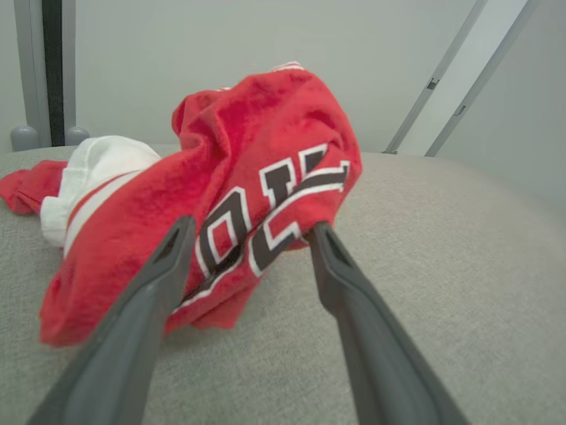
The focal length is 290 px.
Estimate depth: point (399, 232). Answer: 0.320 meters
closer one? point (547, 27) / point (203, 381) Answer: point (203, 381)
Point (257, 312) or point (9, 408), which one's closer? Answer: point (9, 408)
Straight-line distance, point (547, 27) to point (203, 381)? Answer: 1.077 meters
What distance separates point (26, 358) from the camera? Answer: 0.121 meters
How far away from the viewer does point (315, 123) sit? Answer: 0.122 meters
